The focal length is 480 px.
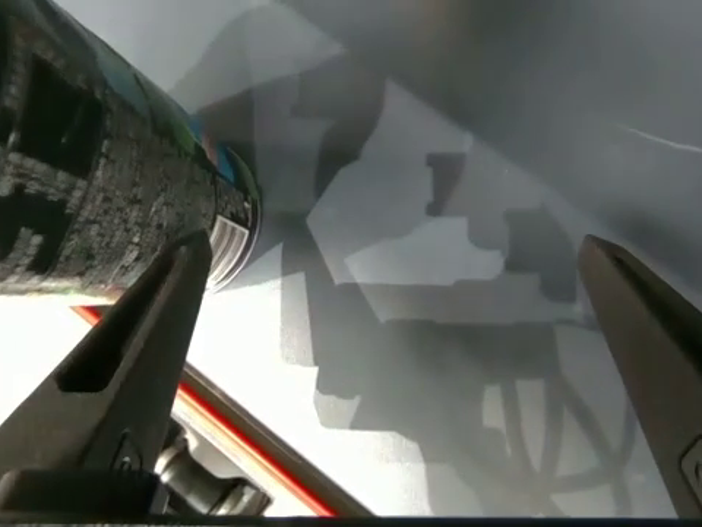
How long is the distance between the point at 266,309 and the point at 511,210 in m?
0.109

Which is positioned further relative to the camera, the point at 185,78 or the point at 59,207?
the point at 185,78

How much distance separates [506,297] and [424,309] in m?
0.034

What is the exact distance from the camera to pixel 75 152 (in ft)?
0.288

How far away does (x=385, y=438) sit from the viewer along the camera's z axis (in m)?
0.187

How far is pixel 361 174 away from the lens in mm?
202

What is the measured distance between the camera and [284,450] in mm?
187

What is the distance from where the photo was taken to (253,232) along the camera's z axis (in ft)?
0.636

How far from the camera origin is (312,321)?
19.4 cm

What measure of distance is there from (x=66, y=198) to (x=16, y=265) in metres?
0.015

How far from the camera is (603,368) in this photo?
18.9 cm

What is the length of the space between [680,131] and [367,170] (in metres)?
0.136

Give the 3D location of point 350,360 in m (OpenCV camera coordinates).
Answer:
(-0.001, 0.039, 0.192)

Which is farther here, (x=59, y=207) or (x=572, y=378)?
(x=572, y=378)

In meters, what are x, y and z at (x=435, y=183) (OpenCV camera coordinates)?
(0.035, -0.034, 0.201)

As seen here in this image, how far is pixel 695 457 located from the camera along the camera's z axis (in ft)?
0.273

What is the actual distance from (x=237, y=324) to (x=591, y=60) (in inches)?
7.45

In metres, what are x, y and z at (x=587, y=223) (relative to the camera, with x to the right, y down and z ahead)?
(0.098, -0.017, 0.197)

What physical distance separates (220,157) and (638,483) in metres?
0.197

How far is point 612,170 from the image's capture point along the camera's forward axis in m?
0.200

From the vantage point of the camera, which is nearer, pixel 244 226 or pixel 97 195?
pixel 97 195
